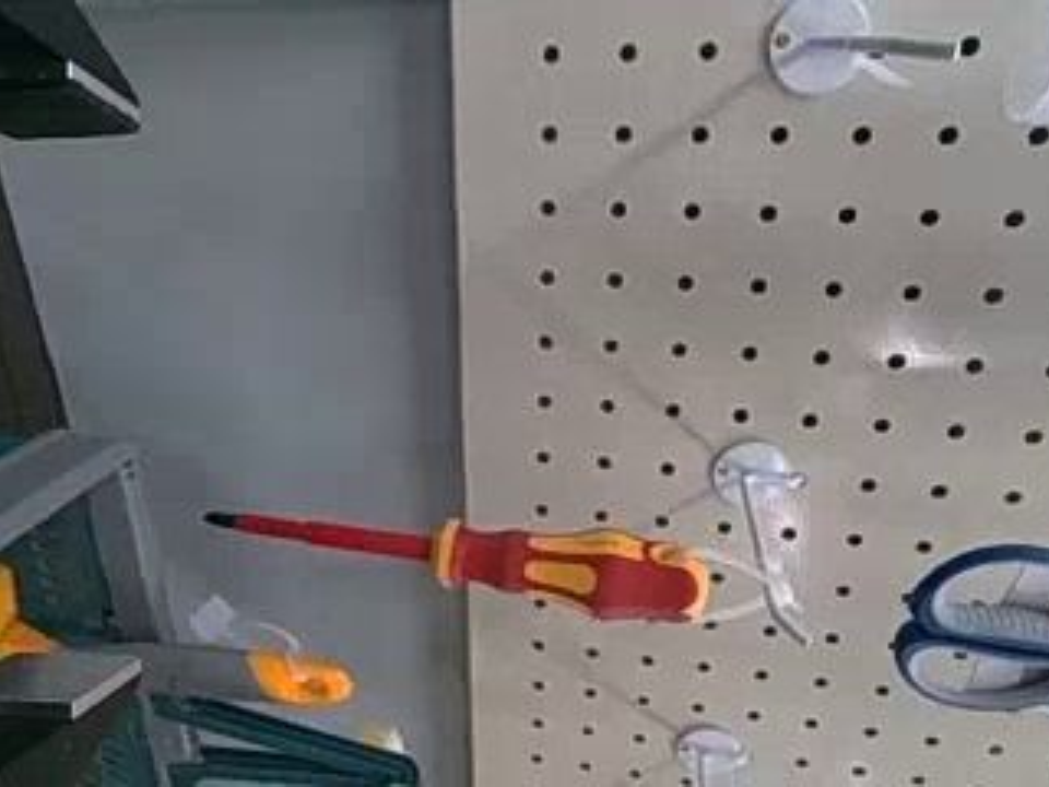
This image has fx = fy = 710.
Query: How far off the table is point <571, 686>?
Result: Measured up from the table, point <571, 686> is at 3.0 cm.
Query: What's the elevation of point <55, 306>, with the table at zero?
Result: Relative to the table, the height of point <55, 306> is 0.0 cm.
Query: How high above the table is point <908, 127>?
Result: Measured up from the table, point <908, 127> is at 3.0 cm.
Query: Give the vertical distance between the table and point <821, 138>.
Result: Relative to the table, the height of point <821, 138> is 3.1 cm.
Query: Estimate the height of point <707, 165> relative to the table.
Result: Measured up from the table, point <707, 165> is at 3.0 cm.
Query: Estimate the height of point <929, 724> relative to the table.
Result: Point <929, 724> is 3.0 cm above the table.
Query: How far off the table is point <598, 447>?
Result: Measured up from the table, point <598, 447> is at 3.0 cm.
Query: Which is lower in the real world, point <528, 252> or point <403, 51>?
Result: Of point <528, 252> and point <403, 51>, point <403, 51> is lower.
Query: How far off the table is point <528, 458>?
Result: Measured up from the table, point <528, 458> is at 3.0 cm.
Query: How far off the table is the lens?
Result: The lens's height over the table is 32.9 cm.
